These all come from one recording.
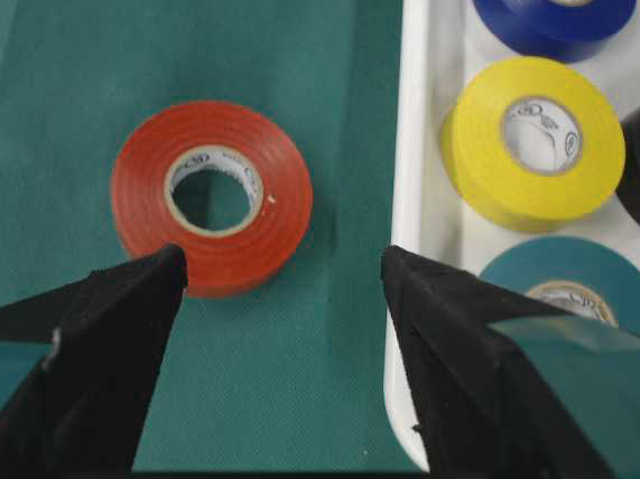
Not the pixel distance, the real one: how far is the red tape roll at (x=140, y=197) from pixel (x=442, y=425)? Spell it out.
Seven inches.

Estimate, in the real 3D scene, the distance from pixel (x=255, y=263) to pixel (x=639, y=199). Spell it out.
Seven inches.

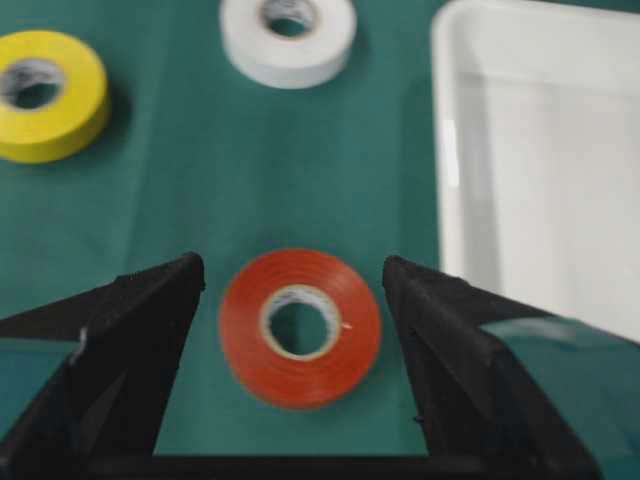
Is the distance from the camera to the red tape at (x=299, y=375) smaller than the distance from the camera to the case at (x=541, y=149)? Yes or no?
Yes.

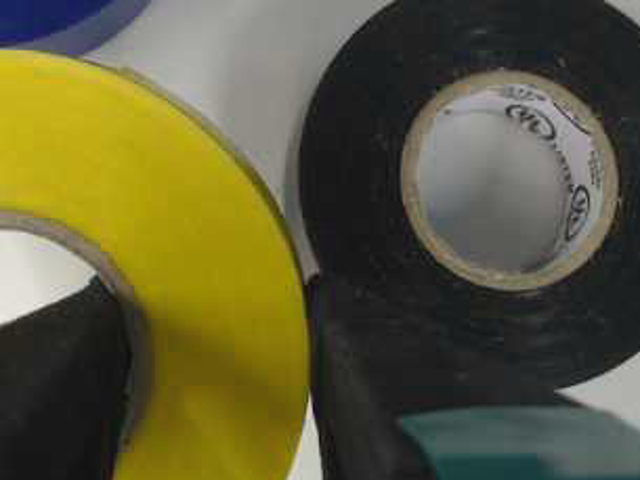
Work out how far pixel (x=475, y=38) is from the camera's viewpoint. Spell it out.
Nine inches.

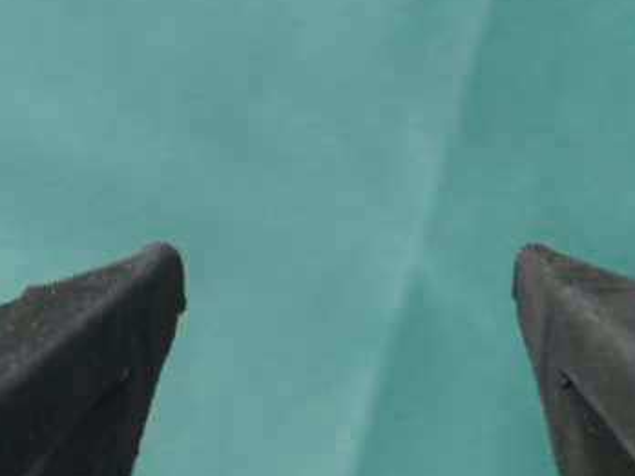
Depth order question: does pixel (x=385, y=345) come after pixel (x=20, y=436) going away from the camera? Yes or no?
Yes.

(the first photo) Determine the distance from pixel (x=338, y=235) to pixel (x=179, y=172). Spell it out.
Three inches.

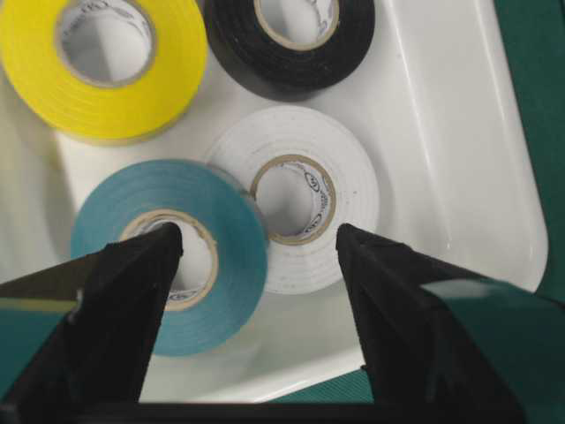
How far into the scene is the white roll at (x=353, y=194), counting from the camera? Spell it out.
Nine inches.

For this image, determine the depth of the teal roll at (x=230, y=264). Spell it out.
Eight inches.

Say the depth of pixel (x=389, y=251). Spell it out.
Five inches.

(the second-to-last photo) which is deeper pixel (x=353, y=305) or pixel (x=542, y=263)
Pixel (x=353, y=305).

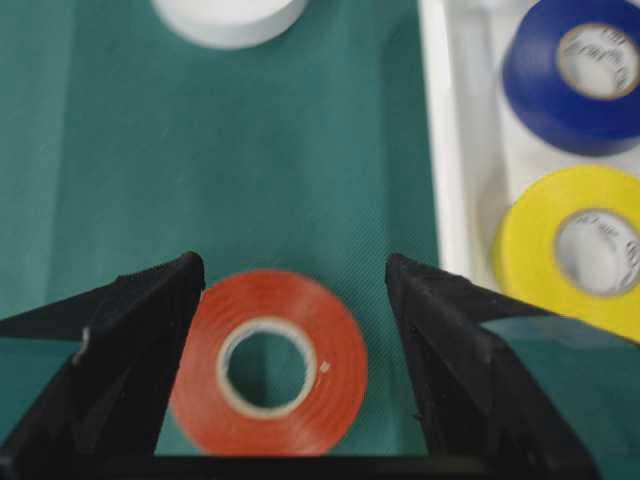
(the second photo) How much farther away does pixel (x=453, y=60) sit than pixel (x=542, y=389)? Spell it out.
Eleven inches.

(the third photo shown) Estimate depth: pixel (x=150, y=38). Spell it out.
Ten inches.

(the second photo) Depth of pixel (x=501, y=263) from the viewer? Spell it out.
Thirteen inches.

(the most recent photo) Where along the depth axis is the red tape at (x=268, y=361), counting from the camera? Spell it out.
Ten inches.

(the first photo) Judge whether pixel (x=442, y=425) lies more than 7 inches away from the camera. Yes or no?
No.

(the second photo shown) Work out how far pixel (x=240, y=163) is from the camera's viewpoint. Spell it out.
Fourteen inches.

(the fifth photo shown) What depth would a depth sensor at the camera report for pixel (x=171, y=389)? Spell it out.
Eight inches.

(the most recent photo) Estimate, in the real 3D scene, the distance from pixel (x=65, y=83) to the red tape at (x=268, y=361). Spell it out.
Six inches.

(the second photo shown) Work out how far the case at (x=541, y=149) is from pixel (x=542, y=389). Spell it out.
Thirteen inches.

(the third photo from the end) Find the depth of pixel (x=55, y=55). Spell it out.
Eleven inches.

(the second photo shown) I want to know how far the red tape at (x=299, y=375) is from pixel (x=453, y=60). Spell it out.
Seven inches.

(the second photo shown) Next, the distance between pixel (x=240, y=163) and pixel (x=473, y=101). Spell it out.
Six inches.

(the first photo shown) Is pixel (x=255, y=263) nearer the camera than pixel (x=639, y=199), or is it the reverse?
Pixel (x=255, y=263).

